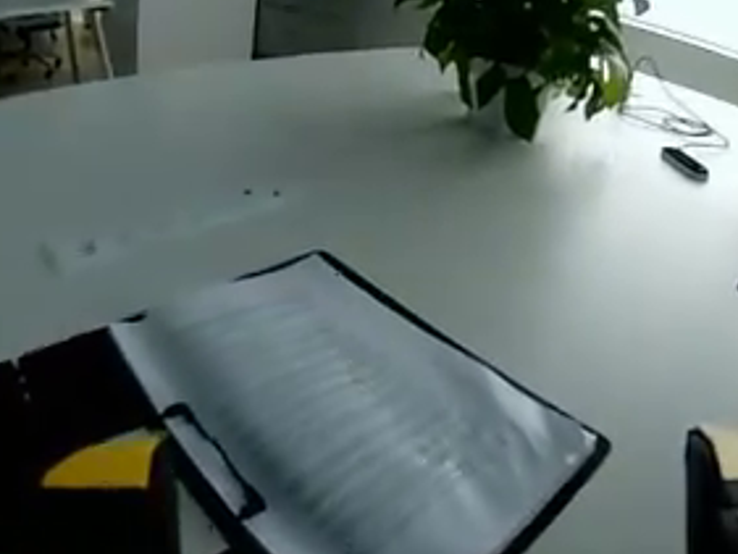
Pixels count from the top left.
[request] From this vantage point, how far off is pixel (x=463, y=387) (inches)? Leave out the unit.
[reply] 15
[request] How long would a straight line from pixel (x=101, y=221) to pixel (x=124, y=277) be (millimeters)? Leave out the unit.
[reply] 108
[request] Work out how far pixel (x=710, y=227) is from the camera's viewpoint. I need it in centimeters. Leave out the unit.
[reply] 68
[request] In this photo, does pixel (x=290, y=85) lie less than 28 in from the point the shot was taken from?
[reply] no
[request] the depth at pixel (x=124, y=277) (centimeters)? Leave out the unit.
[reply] 47
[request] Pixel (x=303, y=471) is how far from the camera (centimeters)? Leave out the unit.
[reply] 32
